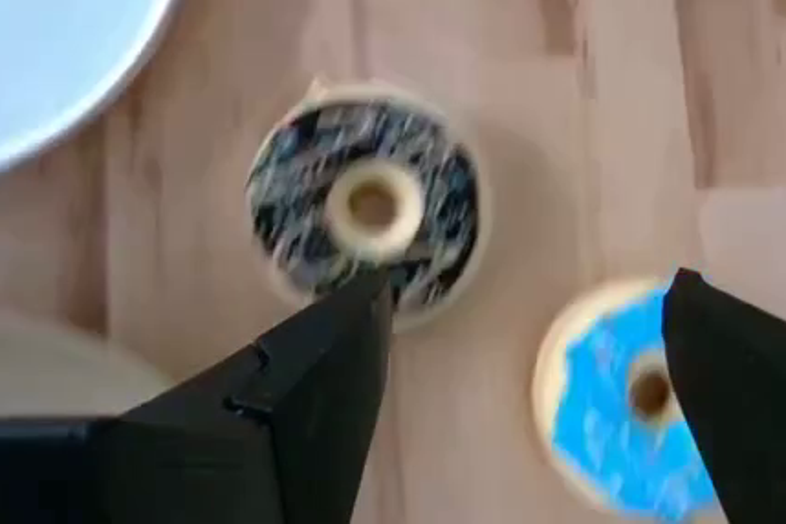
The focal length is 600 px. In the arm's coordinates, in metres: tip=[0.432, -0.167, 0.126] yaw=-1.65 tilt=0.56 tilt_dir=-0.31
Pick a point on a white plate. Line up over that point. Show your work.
White plate: at (2, 13)
Going straight down, the gripper lands at: (468, 311)
Gap right in the picture ≈ -0.166 m
Gap up in the picture ≈ 0.102 m
Picture right, in the arm's axes = (cos(yaw), sin(yaw)) = (cos(-1.65), sin(-1.65)) = (-0.079, -0.997)
Picture up, in the arm's axes = (-sin(yaw), cos(yaw)) = (0.997, -0.079)
Move = gap right × picture right + gap up × picture up = -0.166 × (-0.079, -0.997) + 0.102 × (0.997, -0.079) = (0.115, 0.157) m
New position = tip + move = (0.432, -0.167) + (0.115, 0.157) = (0.547, -0.010) m
Length of the move = √(0.115² + 0.157²) = 0.195 m
Lined up to begin with (within 0.02 m)? 0.195 ≥ 0.02, so no
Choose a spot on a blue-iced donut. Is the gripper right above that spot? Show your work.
Blue-iced donut: at (627, 413)
Going straight down, the gripper lands at: (468, 311)
Gap right in the picture ≈ 0.052 m
Gap up in the picture ≈ -0.034 m
Picture right, in the arm's axes = (cos(yaw), sin(yaw)) = (cos(-1.65), sin(-1.65)) = (-0.079, -0.997)
Picture up, in the arm's axes = (-sin(yaw), cos(yaw)) = (0.997, -0.079)
Move = gap right × picture right + gap up × picture up = 0.052 × (-0.079, -0.997) + (-0.034) × (0.997, -0.079) = (-0.038, -0.049) m
New position = tip + move = (0.432, -0.167) + (-0.038, -0.049) = (0.394, -0.216) m
Length of the move = √((-0.038)² + (-0.049)²) = 0.062 m
Lined up (within 0.02 m)? 0.062 ≥ 0.02, so no
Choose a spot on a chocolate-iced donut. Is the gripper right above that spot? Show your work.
Chocolate-iced donut: at (365, 207)
Going straight down, the gripper lands at: (468, 311)
Gap right in the picture ≈ -0.038 m
Gap up in the picture ≈ 0.034 m
Picture right, in the arm's axes = (cos(yaw), sin(yaw)) = (cos(-1.65), sin(-1.65)) = (-0.079, -0.997)
Picture up, in the arm's axes = (-sin(yaw), cos(yaw)) = (0.997, -0.079)
Move = gap right × picture right + gap up × picture up = -0.038 × (-0.079, -0.997) + 0.034 × (0.997, -0.079) = (0.037, 0.035) m
New position = tip + move = (0.432, -0.167) + (0.037, 0.035) = (0.469, -0.132) m
Length of the move = √(0.037² + 0.035²) = 0.051 m
Lined up (within 0.02 m)? 0.051 ≥ 0.02, so no
